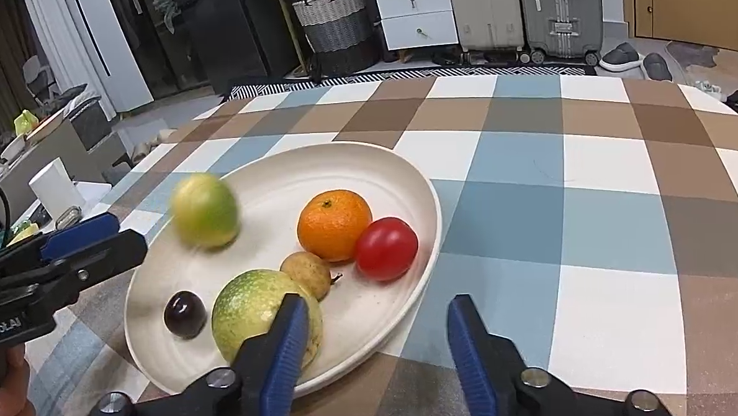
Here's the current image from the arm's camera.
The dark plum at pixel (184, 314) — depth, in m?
0.180
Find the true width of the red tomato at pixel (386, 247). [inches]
1.1
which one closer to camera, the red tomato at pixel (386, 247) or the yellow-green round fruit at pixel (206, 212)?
red tomato
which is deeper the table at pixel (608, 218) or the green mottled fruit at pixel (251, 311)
table
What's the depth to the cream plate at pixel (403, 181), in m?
0.232
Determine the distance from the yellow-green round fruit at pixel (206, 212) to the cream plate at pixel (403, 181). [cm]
12.5
